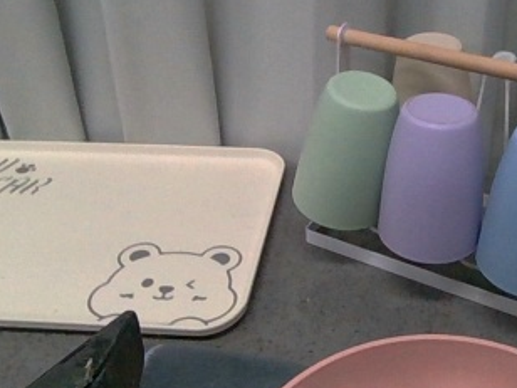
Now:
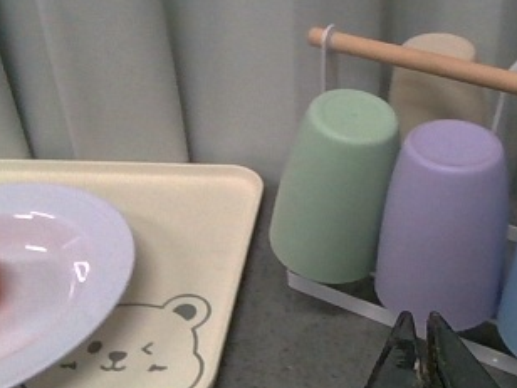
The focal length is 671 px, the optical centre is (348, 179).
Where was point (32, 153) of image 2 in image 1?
[87, 137]
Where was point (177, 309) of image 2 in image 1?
[214, 257]
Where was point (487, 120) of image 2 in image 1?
[471, 99]
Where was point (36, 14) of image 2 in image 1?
[98, 16]
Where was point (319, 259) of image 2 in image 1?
[333, 206]
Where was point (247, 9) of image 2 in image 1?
[275, 12]
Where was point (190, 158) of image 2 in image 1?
[223, 142]
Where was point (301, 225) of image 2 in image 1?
[319, 179]
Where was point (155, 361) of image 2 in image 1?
[197, 293]
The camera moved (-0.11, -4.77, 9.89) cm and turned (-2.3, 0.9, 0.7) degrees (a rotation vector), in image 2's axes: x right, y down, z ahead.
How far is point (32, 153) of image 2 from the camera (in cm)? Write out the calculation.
Match in image 1: (87, 137)
Lens distortion: small
Without the rotation = (87, 137) rotated by (2.3, -0.9, -0.7) degrees = (73, 113)
Disparity in x = 73 - 32 = 41 px
Pixels from centre = 73 - 348 = -275 px
Depth = (focal length * move right - pixels from centre * move ahead) / disparity = (671 * (-0.11) - (-275) * 9.89) / 41 = (-73.81 - (-2719.75)) / 41 = 2645.94 / 41 = 64.5 cm
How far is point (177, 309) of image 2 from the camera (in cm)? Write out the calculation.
Match in image 1: (214, 257)
Lens distortion: small
Without the rotation = (214, 257) rotated by (2.3, -0.9, -0.7) degrees = (204, 232)
Disparity in y = 232 - 309 = -77 px
Pixels from centre = 232 - 179 = 53 px
Depth = (focal length * move down - pixels from centre * move ahead) / disparity = (671 * (-4.77) - 53 * 9.89) / (-77) = (-3200.67 - 524.17) / (-77) = -3724.84 / (-77) = 48.4 cm
